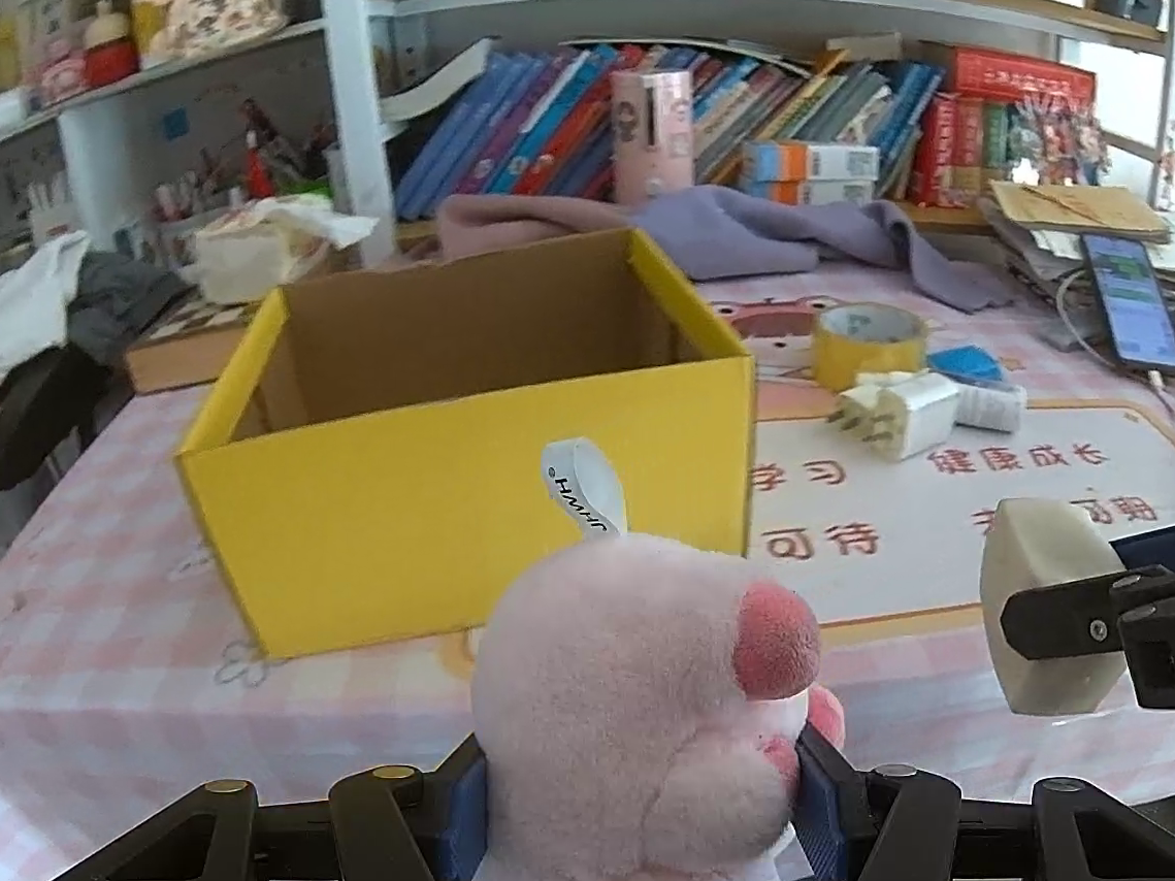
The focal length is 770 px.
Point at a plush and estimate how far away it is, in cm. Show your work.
Location: (639, 748)
Endpoints: (481, 744), (794, 747)
Size in the image = √((794 - 481)² + (747 - 744)²) = 313 px
True size ≈ 5.1 cm
Distance = focal length · true size / size in the image = 770 · 5.1 / 313 = 12.5 cm
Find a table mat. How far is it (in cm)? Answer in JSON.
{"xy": [948, 500], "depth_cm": 42.5}
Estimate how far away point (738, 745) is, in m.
0.116
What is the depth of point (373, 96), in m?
0.652
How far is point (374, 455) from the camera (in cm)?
29.0
